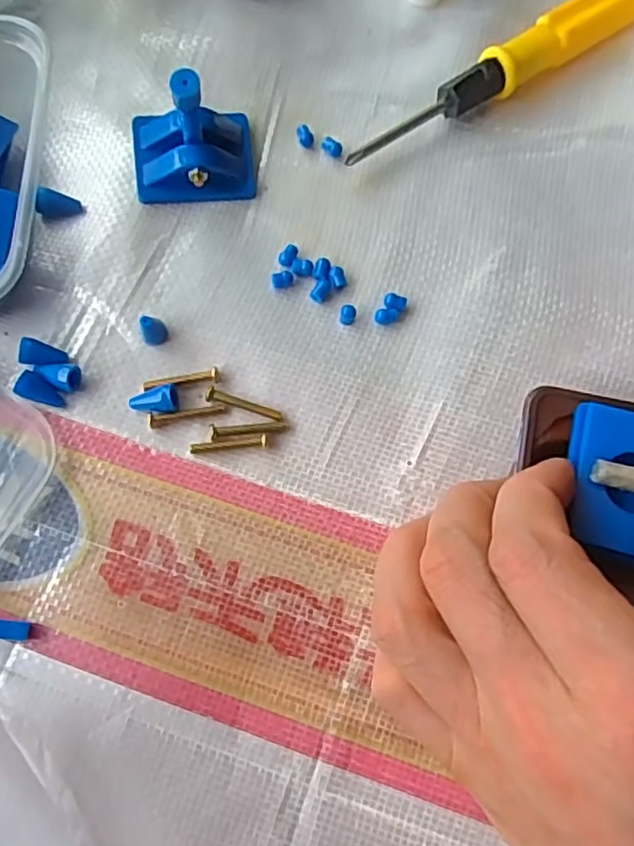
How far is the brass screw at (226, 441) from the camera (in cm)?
21.9
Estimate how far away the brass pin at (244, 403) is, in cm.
22.1
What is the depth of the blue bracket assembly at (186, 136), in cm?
22.6
